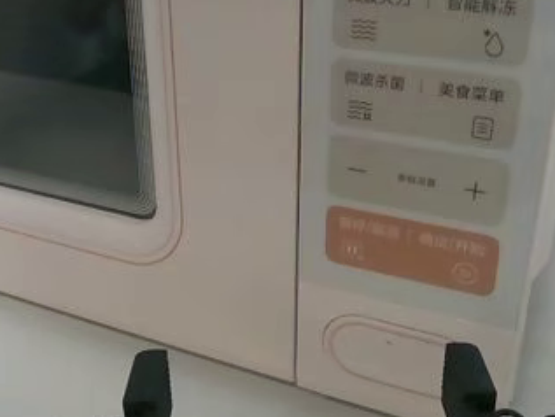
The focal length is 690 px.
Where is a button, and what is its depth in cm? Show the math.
Location: (452, 186)
Opposite edges: (329, 168), (505, 194)
Apparent size = √((505 - 329)² + (194 - 168)²) = 178 px
True size ≈ 5.6 cm
Depth = focal length · true size / apparent size = 690 · 5.6 / 178 = 21.7 cm
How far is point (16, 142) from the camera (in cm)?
29.9
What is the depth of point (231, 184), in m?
0.252
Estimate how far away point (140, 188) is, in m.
0.276
